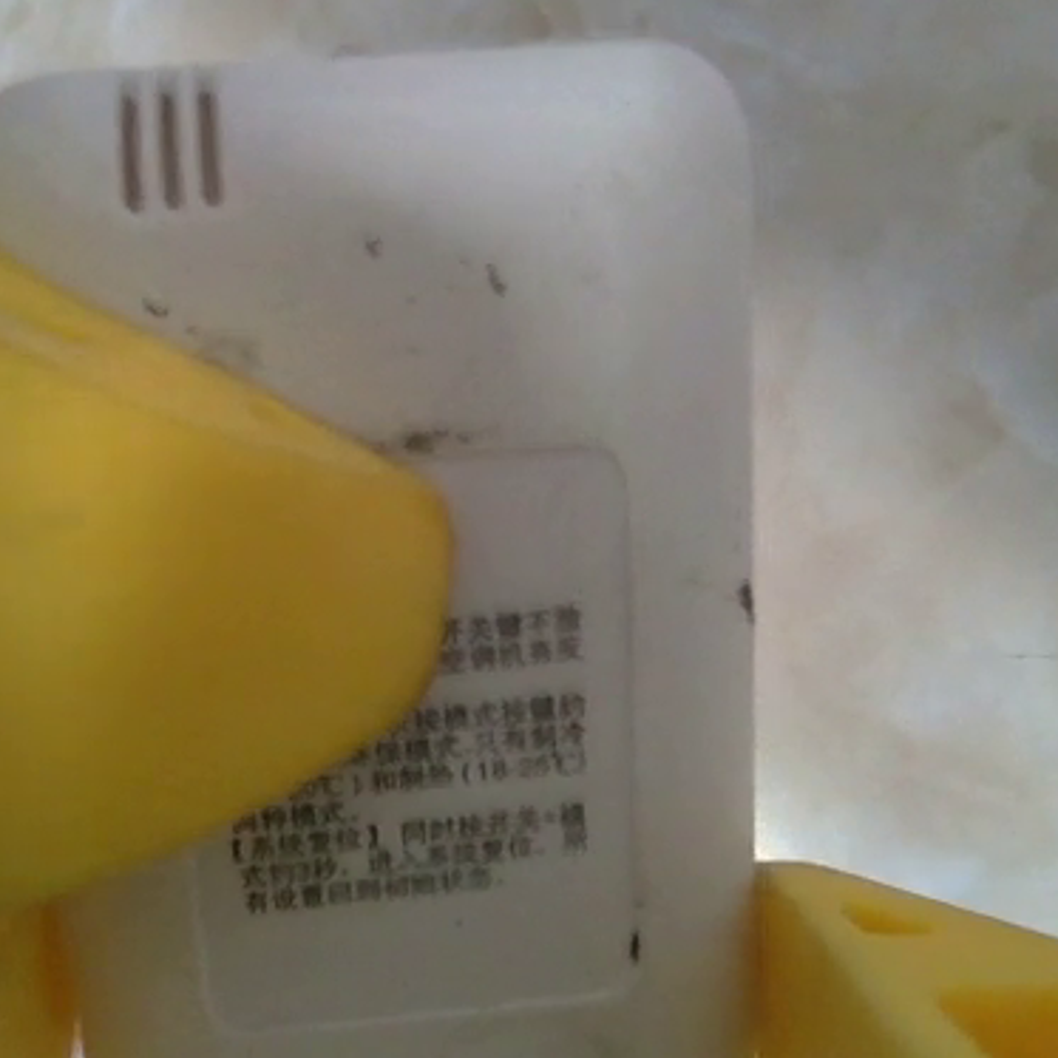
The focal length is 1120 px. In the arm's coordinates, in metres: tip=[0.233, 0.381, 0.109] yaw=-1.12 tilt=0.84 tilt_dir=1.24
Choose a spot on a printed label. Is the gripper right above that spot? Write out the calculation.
Printed label: at (449, 872)
Spot straight below the gripper: (410, 924)
Error right in the picture: about 0.010 m
Error up in the picture: about 0.007 m
Picture right, in the arm's axes = (cos(yaw), sin(yaw)) = (cos(-1.12), sin(-1.12)) = (0.436, -0.900)
Picture up, in the arm's axes = (-sin(yaw), cos(yaw)) = (0.900, 0.436)
Move = error right * picture right + error up * picture up = 0.010 * (0.436, -0.900) + 0.007 * (0.900, 0.436) = (0.011, -0.006) m
Goal = tip + move = (0.233, 0.381) + (0.011, -0.006) = (0.244, 0.375) m
Length of the move = sqrt(0.011^2 + (-0.006)^2) = 0.013 m
Lined up (within 0.02 m)? 0.013 < 0.02, so yes
